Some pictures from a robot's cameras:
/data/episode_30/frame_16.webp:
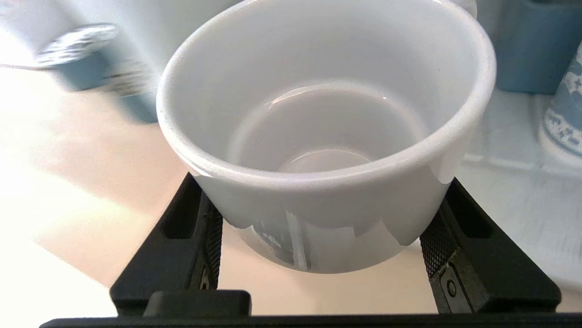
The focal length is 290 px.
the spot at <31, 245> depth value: 13.5 in
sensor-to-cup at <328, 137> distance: 5.1 in
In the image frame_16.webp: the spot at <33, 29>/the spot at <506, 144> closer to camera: the spot at <506, 144>
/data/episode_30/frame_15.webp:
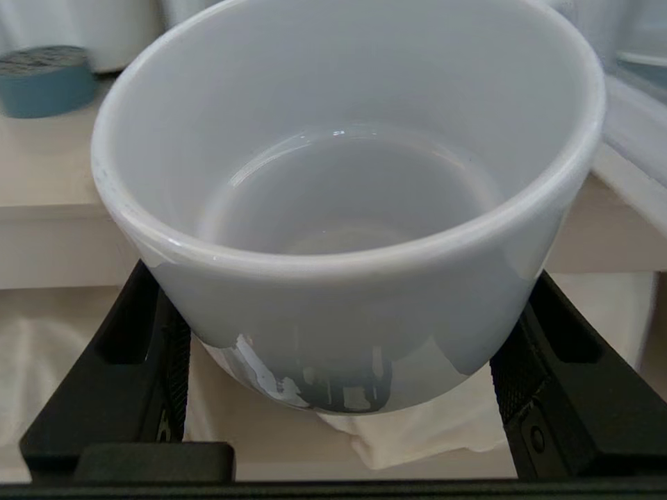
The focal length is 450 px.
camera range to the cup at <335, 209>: 5.2 in
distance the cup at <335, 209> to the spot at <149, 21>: 24.3 in
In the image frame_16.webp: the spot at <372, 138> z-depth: 4.8 in
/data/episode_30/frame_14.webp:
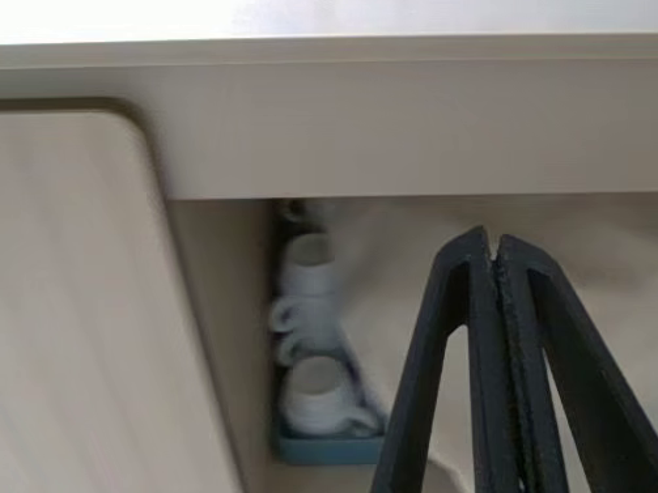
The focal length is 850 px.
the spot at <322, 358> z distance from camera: 32.0 in
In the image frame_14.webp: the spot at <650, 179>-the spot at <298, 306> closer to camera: the spot at <650, 179>
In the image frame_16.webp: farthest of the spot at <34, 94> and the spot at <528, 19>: the spot at <34, 94>
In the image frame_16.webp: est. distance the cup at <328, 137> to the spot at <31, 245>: 15.8 in
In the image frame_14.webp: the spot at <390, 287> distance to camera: 29.7 in
